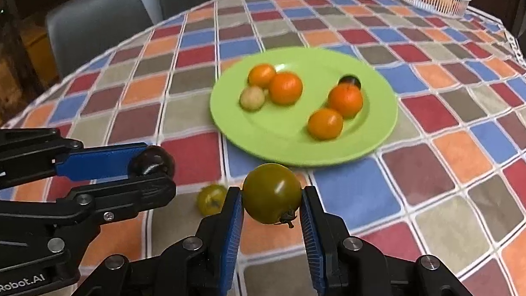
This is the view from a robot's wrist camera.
Which direction, right or left as seen in the image, should the dark purple fruit near (155, 159) be nudged to get it closer to the green tomato near (271, 191)?
Answer: right
Held up as a printed transparency and seen from its printed side, which side of the green tomato near (271, 191) would the dark purple fruit near (155, 159) be on, left or right?
Answer: left
